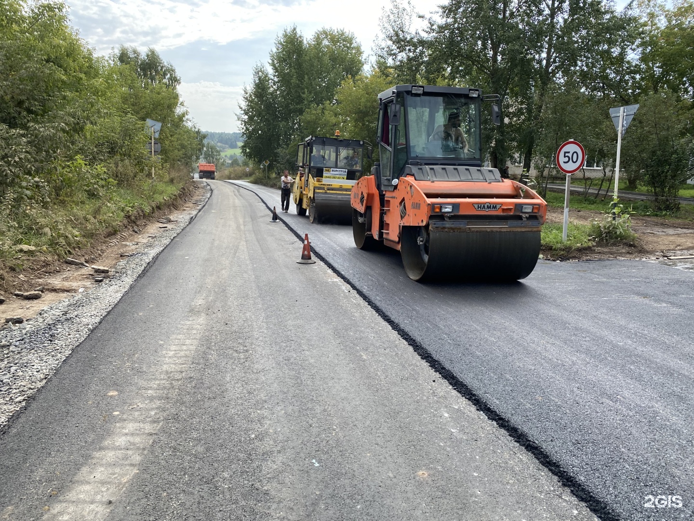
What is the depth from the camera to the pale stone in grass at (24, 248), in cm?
843.0
